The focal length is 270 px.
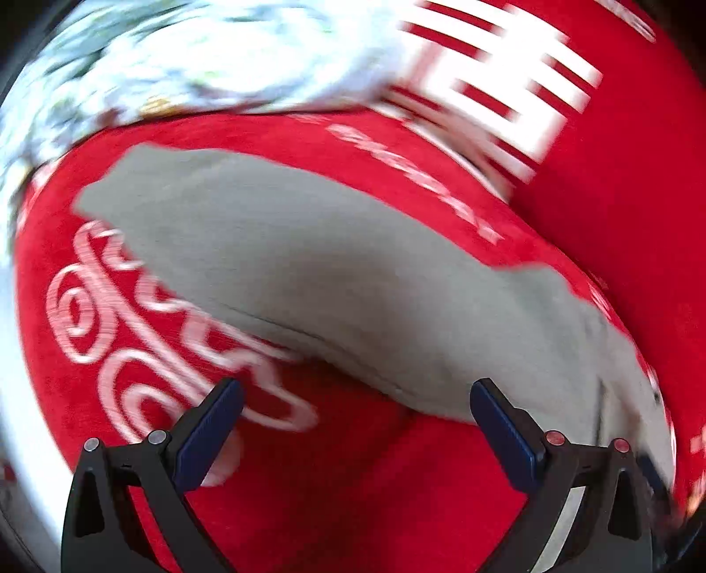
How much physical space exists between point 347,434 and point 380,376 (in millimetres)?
33

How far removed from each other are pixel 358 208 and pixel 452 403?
5.02 inches

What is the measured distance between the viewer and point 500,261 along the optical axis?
22.6 centimetres

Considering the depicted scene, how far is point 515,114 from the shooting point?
22.1 cm

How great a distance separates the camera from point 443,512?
10.3 centimetres

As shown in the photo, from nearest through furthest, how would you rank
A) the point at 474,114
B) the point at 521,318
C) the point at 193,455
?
the point at 193,455 < the point at 521,318 < the point at 474,114

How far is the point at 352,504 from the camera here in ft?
0.33

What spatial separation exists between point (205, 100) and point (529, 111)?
1.124ft

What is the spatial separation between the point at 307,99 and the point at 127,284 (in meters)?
0.22

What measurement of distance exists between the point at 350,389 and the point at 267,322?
0.05m

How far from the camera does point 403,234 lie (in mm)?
169

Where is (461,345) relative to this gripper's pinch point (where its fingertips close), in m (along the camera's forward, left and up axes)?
(0.021, -0.063, 0.008)

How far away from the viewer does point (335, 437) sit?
4.42 inches

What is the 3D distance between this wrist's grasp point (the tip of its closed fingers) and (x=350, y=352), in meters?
0.01

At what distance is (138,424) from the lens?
0.08 m

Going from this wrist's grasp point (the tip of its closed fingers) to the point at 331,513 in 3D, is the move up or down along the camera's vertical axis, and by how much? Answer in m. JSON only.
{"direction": "down", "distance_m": 0.061}

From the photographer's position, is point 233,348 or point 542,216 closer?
point 233,348

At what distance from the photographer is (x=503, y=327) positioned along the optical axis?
0.564ft

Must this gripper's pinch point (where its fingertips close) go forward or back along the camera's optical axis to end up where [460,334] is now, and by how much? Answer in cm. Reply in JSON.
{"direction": "forward", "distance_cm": 2.3}

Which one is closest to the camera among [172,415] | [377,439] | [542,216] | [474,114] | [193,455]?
[193,455]

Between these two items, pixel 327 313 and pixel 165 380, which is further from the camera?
pixel 327 313

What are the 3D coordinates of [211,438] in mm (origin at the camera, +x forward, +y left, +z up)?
(75, 49, -47)

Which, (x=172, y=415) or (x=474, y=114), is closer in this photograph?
(x=172, y=415)

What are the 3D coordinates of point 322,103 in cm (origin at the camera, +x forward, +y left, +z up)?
(21.5, 3.2, 19.4)

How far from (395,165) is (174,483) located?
0.840 feet

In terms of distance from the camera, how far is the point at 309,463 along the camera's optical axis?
0.10m

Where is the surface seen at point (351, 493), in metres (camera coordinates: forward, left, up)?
(0.102, 0.002, -0.088)
